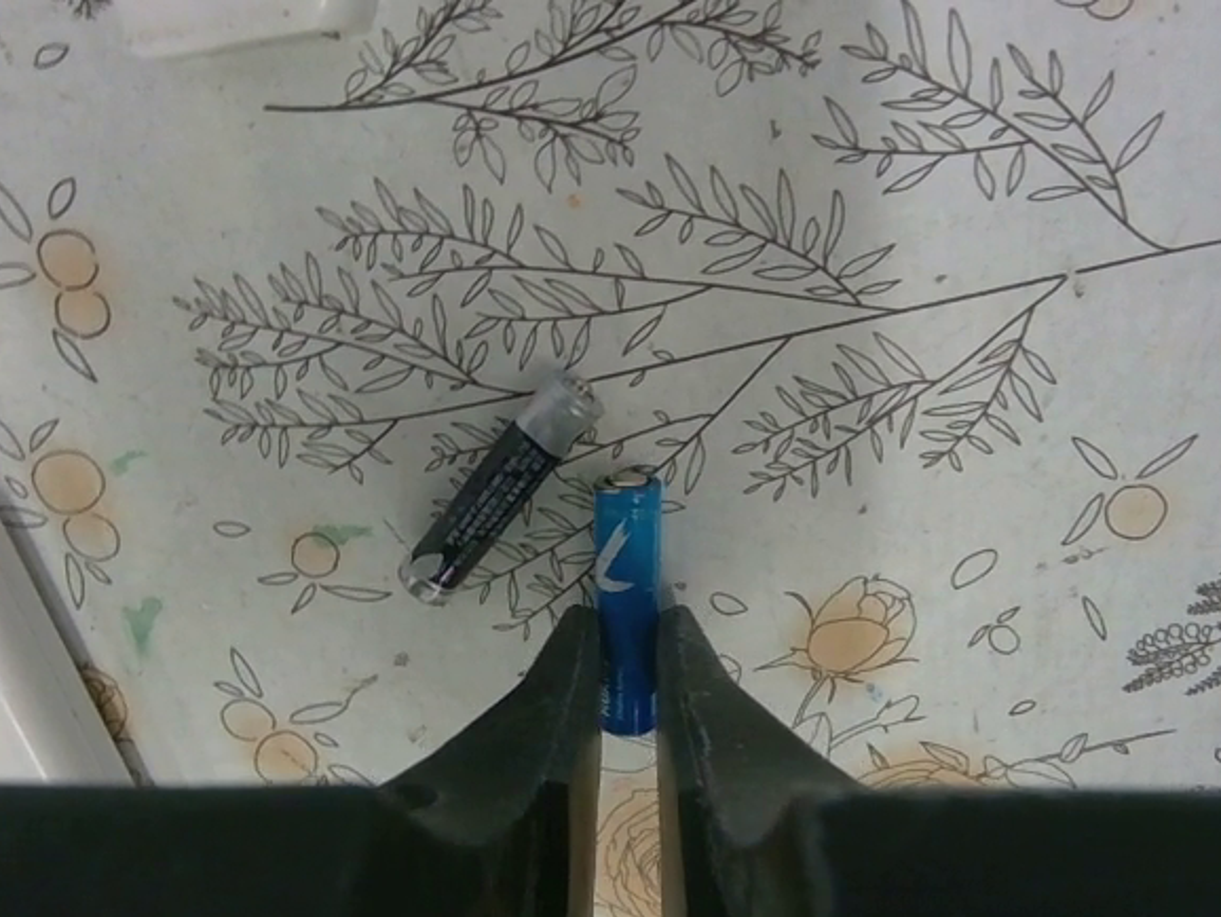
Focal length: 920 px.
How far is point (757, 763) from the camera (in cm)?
8.3
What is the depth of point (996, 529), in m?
0.143
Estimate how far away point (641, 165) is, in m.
0.129
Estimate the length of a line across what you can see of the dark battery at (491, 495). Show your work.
True size ≈ 4.3 cm
Edge pixels: (411, 593), (584, 383)
Apparent size = √((584 - 411)² + (593 - 383)²) = 272 px
